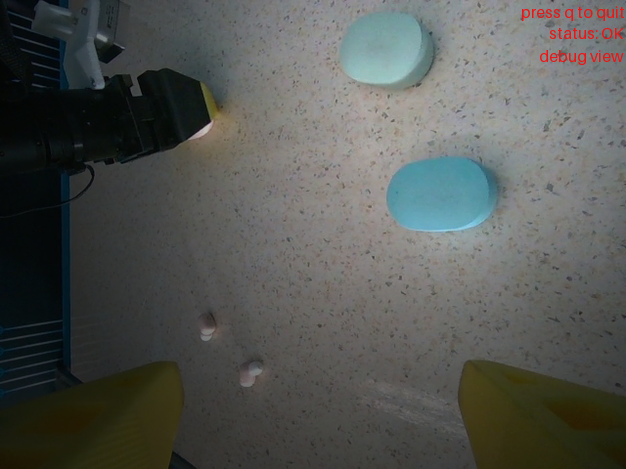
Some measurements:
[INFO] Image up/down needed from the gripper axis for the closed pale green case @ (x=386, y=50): up
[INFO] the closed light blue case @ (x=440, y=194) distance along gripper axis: 12.8 cm
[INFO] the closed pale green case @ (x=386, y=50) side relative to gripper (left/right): right
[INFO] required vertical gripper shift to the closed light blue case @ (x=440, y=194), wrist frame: up by 0.2 cm
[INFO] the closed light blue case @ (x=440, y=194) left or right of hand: right
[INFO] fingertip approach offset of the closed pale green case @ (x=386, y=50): 18.5 cm
